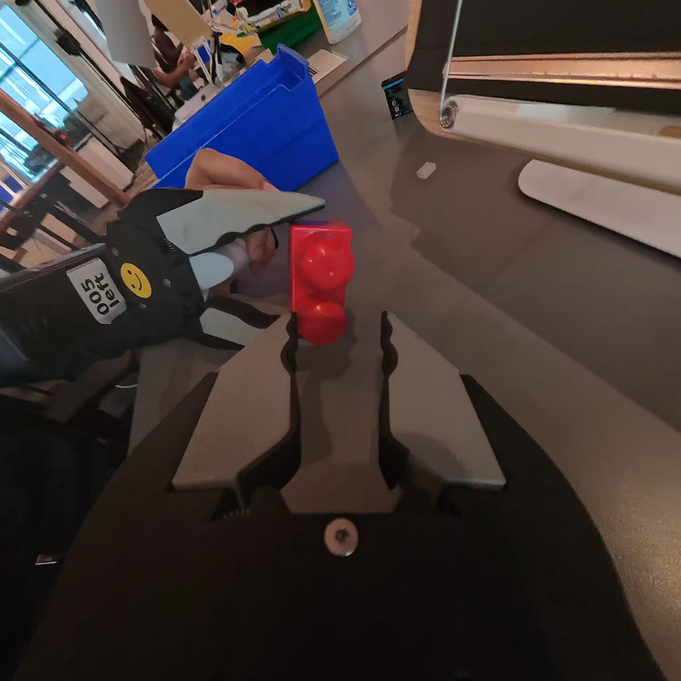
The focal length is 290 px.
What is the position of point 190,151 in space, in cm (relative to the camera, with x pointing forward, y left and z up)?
(48.7, 25.5, 32.3)

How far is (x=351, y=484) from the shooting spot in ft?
0.567

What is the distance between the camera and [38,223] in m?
1.714

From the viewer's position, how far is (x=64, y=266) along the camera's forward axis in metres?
0.165

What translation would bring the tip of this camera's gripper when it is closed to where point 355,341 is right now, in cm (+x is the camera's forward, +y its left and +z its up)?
(7.1, -1.2, -1.6)

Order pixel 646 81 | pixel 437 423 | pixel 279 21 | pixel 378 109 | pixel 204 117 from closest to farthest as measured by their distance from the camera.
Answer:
pixel 437 423 → pixel 646 81 → pixel 378 109 → pixel 204 117 → pixel 279 21

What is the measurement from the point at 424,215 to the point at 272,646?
0.927 feet

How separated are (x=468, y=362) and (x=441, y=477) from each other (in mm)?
129

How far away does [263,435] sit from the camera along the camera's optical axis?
7.2 cm

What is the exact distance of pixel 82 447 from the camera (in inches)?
14.48

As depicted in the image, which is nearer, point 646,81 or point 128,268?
point 646,81

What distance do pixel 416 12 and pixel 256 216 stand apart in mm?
164

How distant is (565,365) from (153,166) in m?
0.628

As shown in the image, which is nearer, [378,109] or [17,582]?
[17,582]

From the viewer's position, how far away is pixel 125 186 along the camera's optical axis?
4956 mm

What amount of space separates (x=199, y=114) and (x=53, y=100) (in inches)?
264.63

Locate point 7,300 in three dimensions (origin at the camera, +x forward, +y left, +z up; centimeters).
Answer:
(13.5, 15.8, 1.9)

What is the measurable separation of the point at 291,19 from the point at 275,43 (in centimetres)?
8.4

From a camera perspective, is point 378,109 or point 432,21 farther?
point 378,109

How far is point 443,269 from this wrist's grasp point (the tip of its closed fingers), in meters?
0.112

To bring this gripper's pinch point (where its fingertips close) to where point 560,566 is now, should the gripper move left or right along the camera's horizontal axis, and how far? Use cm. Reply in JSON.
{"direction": "right", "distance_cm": 3.9}

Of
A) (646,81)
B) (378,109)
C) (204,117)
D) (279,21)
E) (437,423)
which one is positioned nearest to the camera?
(437,423)

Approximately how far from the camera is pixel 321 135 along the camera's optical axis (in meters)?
0.352

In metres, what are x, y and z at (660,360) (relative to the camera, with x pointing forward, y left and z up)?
(0.137, -0.154, -0.010)

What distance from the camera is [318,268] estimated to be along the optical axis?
0.443 ft

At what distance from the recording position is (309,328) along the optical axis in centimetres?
15.1

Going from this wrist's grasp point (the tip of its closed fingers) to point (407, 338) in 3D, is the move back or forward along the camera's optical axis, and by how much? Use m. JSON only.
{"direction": "back", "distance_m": 0.042}
